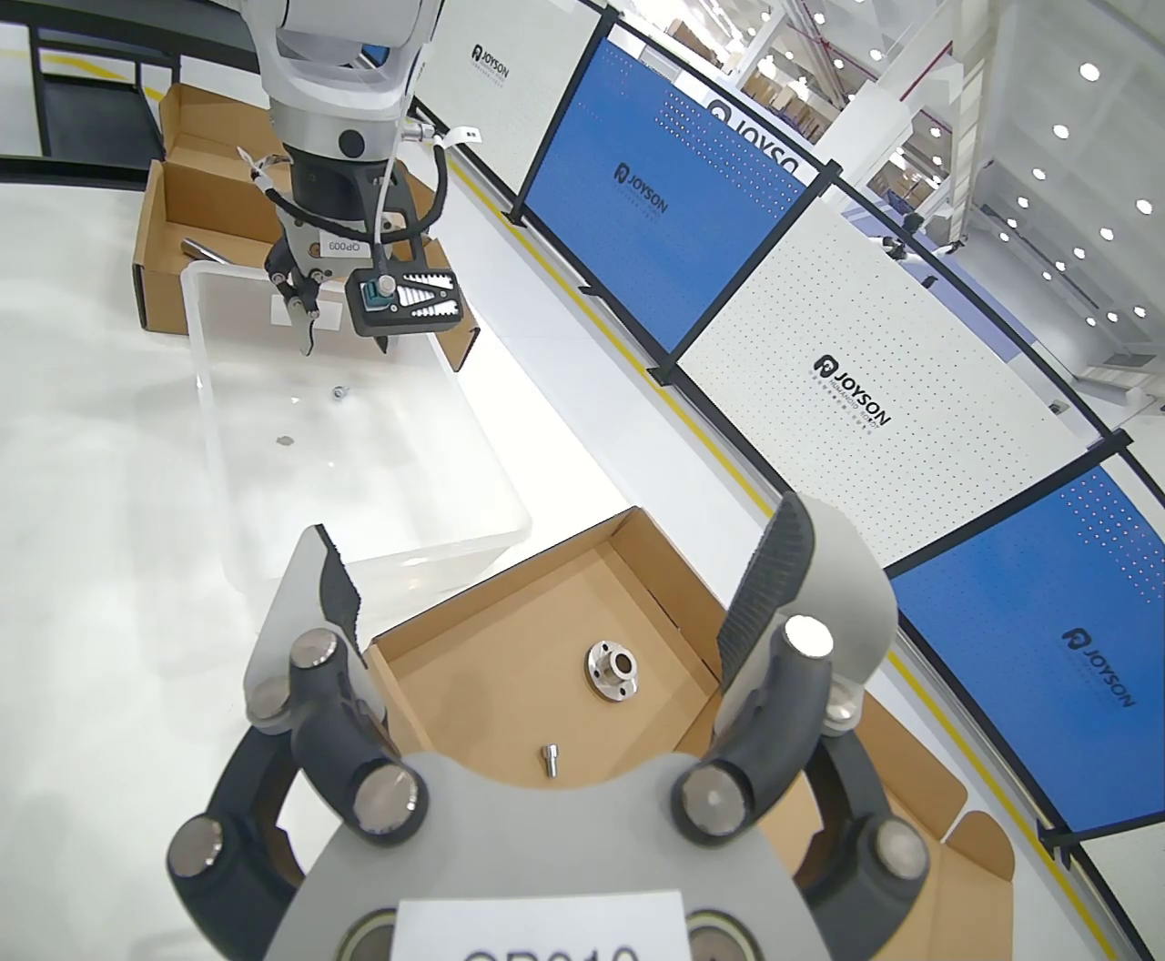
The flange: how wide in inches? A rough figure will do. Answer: about 2 inches
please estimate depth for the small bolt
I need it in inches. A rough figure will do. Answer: about 12 inches
